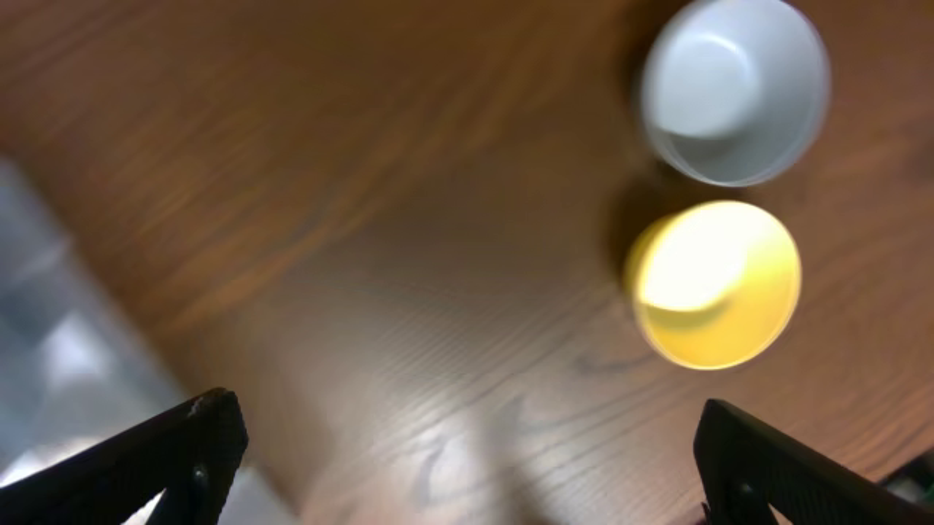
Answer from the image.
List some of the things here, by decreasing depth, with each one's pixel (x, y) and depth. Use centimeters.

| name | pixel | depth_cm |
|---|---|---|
| yellow cup | [709, 286] | 36.9 |
| white cup | [734, 92] | 34.6 |
| clear plastic container | [75, 375] | 33.4 |

